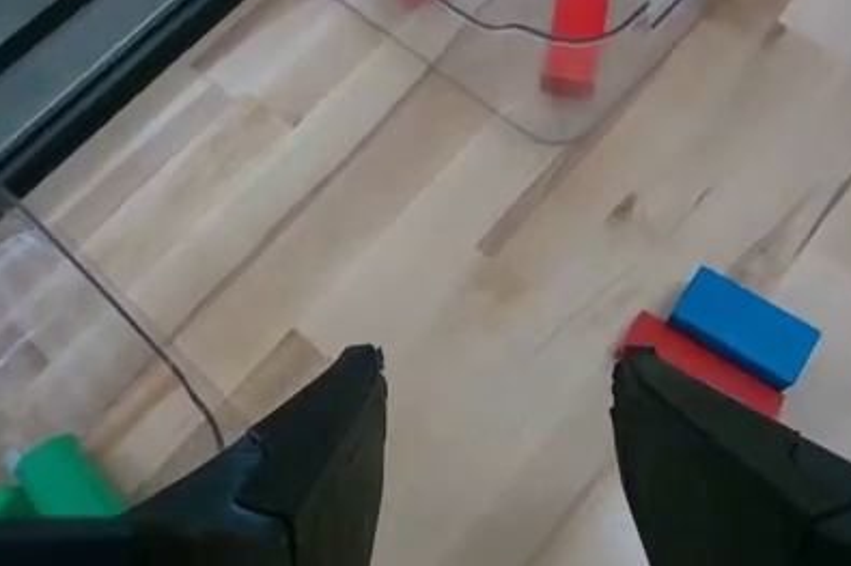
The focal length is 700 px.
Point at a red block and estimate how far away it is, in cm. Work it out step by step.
Pixel: (653, 334)
Edges: (630, 331), (783, 396)
Apparent span = √((783 - 630)² + (396 - 331)²) = 166 px
Real span ≈ 7.3 cm
Depth = focal length × real span / apparent span = 700 × 7.3 / 166 = 30.8 cm
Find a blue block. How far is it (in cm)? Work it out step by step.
Pixel: (724, 315)
Edges: (682, 293), (805, 363)
Apparent span = √((805 - 682)² + (363 - 293)²) = 142 px
Real span ≈ 6.1 cm
Depth = focal length × real span / apparent span = 700 × 6.1 / 142 = 30.1 cm
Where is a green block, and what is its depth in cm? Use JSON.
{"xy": [70, 487], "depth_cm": 31.4}
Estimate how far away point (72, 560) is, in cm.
3.6
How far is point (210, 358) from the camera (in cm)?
36.5
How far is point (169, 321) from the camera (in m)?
0.375
